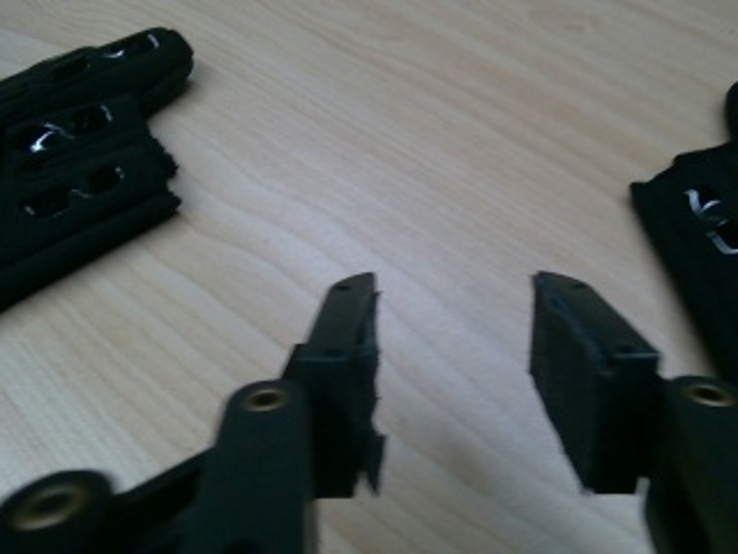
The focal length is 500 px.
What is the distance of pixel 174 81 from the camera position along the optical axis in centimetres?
20.5

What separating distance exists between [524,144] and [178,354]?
14.4 cm

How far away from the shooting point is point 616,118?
0.198 metres

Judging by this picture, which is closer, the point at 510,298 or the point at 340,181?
the point at 510,298

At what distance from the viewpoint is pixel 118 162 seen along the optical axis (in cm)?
17.0

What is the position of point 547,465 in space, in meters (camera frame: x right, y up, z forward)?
(0.048, -0.051, 0.131)

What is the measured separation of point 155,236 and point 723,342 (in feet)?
0.593

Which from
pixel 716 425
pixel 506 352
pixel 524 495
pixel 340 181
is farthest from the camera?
pixel 340 181

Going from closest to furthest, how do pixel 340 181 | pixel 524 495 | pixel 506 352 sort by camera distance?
pixel 524 495
pixel 506 352
pixel 340 181

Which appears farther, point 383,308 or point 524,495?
point 383,308

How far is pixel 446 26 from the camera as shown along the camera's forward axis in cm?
23.2

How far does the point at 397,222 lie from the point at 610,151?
3.58 inches

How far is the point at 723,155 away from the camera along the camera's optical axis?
16.7 cm

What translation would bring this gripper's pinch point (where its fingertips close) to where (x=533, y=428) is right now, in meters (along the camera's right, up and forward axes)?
(0.028, -0.036, 0.025)

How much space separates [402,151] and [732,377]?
0.432 feet

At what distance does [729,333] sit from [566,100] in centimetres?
11.6

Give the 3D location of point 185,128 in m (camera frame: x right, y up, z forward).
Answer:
(-0.071, 0.058, 0.201)

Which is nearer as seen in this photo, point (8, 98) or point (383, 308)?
point (383, 308)

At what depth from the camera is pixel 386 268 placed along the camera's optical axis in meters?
0.165

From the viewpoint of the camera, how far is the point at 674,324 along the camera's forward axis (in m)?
0.150

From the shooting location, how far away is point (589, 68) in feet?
0.705

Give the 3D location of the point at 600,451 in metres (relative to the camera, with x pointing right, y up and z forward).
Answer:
(0.034, -0.026, 0.071)

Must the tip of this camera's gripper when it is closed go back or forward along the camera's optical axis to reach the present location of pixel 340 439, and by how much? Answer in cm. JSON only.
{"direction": "back", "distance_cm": 3.7}

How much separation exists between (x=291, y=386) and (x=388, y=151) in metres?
0.138

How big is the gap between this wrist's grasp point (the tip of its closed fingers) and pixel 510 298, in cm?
5.4

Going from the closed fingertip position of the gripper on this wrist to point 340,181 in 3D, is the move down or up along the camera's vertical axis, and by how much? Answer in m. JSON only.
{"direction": "up", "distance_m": 0.041}

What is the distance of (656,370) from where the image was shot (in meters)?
0.066
